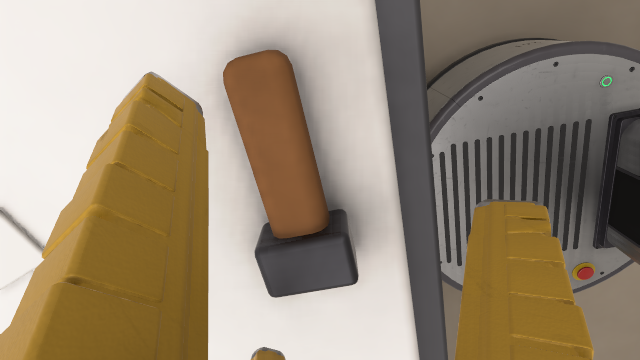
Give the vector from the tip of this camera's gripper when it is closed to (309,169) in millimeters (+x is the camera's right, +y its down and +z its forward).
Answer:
(-2, -28, 14)

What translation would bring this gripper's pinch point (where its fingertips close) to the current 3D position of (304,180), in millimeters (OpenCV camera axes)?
(-4, -23, 14)

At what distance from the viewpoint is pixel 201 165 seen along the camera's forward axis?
9.0 centimetres

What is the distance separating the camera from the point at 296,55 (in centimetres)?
14.8

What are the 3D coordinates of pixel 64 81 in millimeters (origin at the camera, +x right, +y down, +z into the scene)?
(-114, -44, 154)

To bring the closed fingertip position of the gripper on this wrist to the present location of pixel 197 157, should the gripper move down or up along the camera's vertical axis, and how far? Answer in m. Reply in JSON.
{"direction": "up", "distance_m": 0.029}

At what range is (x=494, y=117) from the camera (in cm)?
62.8

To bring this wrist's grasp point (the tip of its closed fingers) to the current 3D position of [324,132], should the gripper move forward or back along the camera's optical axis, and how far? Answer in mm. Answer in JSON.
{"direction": "forward", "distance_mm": 27}

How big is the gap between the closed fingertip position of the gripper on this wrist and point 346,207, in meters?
0.046

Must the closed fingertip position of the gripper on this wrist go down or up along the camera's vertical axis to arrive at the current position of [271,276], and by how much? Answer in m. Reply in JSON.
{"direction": "down", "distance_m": 0.021}

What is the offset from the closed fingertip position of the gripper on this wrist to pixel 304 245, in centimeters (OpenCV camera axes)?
(-0.5, 0.6, 2.0)

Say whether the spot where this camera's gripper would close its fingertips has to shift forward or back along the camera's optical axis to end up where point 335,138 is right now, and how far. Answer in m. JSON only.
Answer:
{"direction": "forward", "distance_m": 0.028}

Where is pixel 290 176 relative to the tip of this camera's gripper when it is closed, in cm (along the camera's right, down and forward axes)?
(-1.0, -2.5, 1.2)

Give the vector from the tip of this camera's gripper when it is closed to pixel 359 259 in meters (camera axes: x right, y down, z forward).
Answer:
(0.024, 0.020, 0.055)

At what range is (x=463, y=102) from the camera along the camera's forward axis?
619 millimetres

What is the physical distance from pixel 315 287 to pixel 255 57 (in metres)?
0.104

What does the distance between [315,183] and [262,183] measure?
0.023 m

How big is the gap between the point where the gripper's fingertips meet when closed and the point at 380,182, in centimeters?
5.4

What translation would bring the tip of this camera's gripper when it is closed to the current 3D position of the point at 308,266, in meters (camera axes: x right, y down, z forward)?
(-0.003, 0.016, 0.024)

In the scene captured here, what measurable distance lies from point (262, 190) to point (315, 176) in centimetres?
2.4
